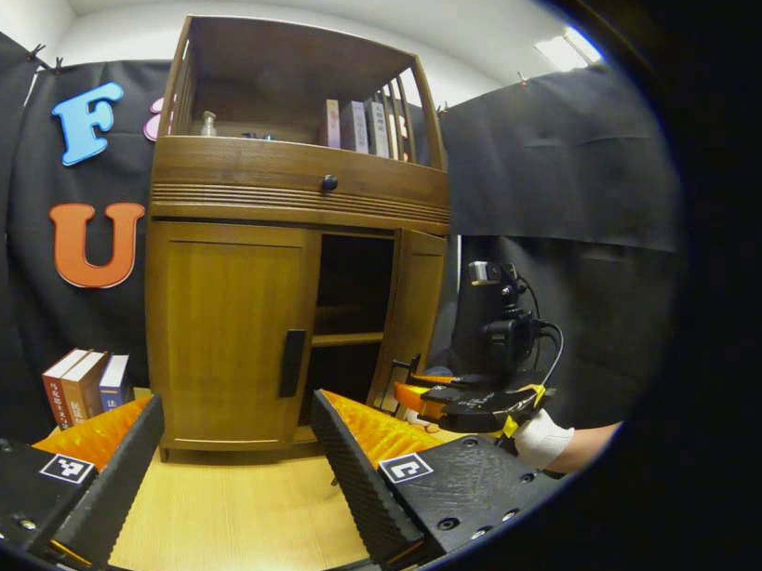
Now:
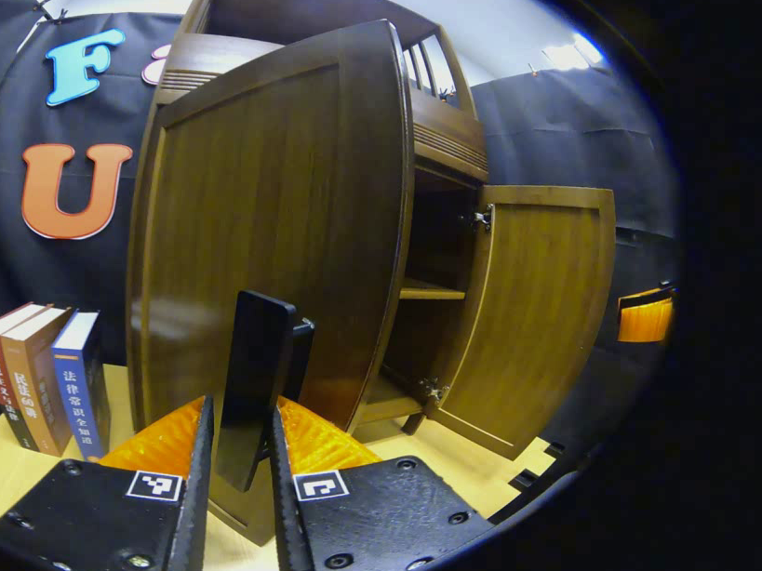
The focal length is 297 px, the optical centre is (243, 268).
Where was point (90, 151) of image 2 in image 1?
[108, 209]
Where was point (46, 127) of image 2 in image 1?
[66, 187]
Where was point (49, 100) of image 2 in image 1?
[64, 160]
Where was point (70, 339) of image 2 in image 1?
[110, 378]
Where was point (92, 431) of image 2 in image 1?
hidden
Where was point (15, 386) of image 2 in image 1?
[73, 418]
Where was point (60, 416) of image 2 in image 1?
hidden
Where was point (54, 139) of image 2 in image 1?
[75, 198]
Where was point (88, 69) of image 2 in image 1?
[94, 127]
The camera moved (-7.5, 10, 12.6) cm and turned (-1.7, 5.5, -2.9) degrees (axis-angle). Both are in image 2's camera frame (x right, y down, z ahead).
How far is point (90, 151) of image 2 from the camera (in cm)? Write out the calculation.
Match in image 1: (108, 209)
Lens distortion: too large to triangulate
Depth ≈ 64.3 cm
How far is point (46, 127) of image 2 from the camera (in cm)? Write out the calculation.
Match in image 1: (66, 187)
Lens distortion: too large to triangulate
Depth ≈ 59.0 cm
